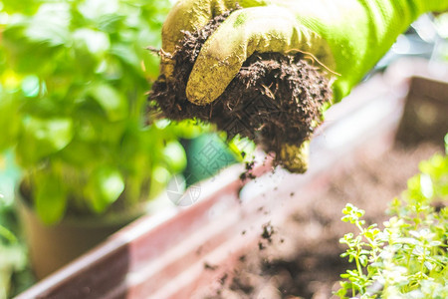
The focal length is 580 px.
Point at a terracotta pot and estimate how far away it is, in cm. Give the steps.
Position in the image: (65, 236)
Endpoints: (27, 242), (143, 212)
Apparent span = √((143 − 27)² + (242 − 212)²) = 120 px
Real span ≈ 12.9 cm
Depth = focal length × real span ÷ apparent span = 580 × 12.9 ÷ 120 = 62.4 cm
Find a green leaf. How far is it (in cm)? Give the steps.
Position in the image: (43, 138)
Endpoints: (18, 151), (71, 123)
Apparent span = √((71 − 18)² + (151 − 123)²) = 60 px
Real span ≈ 5.3 cm
Depth = focal length × real span ÷ apparent span = 580 × 5.3 ÷ 60 = 51.2 cm
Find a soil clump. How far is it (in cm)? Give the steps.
Position in the image: (251, 96)
Endpoints: (157, 80), (321, 108)
Apparent span = √((321 − 157)² + (108 − 80)²) = 166 px
Real span ≈ 12.0 cm
Depth = focal length × real span ÷ apparent span = 580 × 12.0 ÷ 166 = 41.9 cm
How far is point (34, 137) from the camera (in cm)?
51.1
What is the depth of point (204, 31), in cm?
41.4
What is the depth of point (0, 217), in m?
0.710
